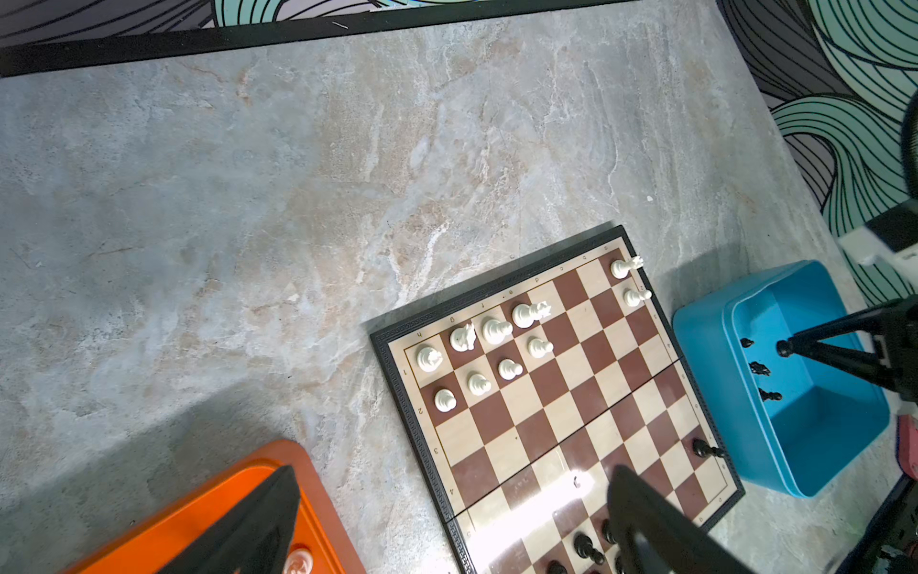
What side-to-side motion aligns the claw with the white pawn at pixel (x=623, y=268)? Use mm. Format: JSON Use signs: + is left.
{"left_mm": -178}

If I want the fingers aimed exactly at the orange tray at pixel (x=330, y=539), how do I shift them without going forward? Use mm. Format: JSON Use signs: + is left and down.
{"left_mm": 72, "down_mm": 120}

if the hand moves 82 millimetres straight ahead, does it still fall short of the board at pixel (x=521, y=455)
Format: JSON
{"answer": true}

The orange tray at pixel (x=330, y=539) — depth? Use mm. Format: JSON
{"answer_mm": 193}

